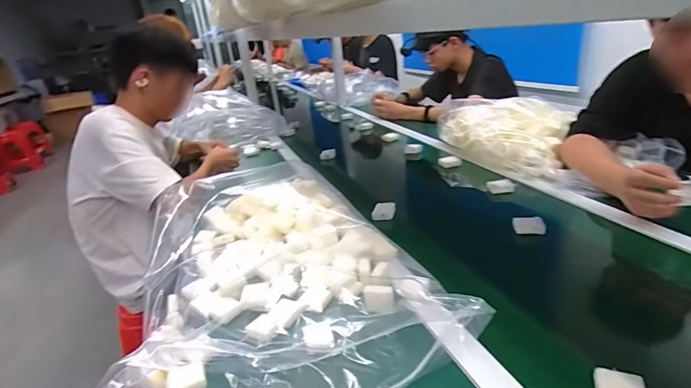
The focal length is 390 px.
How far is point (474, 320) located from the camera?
0.480 m

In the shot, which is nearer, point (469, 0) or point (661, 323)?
point (661, 323)

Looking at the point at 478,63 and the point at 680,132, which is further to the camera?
the point at 478,63

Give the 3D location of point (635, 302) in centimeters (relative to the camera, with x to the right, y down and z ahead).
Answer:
(73.4, 27.5, 99.2)

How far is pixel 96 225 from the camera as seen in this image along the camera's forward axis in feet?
4.436

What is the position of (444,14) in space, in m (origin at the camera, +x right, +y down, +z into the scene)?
(0.491, -0.896, 1.958)

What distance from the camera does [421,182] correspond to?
2.033 meters

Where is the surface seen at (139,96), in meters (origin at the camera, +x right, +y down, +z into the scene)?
(-0.660, -0.312, 1.259)

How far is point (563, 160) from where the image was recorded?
1008mm

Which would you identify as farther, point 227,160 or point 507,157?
point 227,160

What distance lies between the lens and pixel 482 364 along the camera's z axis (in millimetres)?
453

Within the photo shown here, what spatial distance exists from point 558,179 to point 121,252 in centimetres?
133.5

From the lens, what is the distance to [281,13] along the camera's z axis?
1.045 meters

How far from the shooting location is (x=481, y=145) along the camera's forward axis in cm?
107.0

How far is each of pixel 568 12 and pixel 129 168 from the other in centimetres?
209.9

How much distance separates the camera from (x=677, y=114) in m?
0.907

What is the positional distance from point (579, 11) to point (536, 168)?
4.773ft

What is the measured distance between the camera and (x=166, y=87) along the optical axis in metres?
1.267

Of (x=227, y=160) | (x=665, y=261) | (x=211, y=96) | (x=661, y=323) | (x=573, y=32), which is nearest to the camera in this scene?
(x=665, y=261)

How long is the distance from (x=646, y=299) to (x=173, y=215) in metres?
1.156

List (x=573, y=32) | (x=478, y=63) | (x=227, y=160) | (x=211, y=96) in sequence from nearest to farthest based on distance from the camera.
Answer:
(x=227, y=160), (x=478, y=63), (x=573, y=32), (x=211, y=96)

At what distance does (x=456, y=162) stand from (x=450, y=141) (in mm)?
137

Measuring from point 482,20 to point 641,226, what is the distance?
5.217 ft
